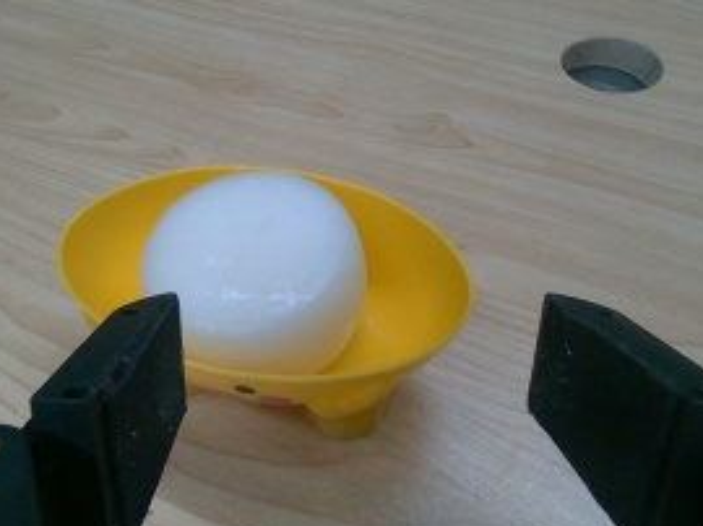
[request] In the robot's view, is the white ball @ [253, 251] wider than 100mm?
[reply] No
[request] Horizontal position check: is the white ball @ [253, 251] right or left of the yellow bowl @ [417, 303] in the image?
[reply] left
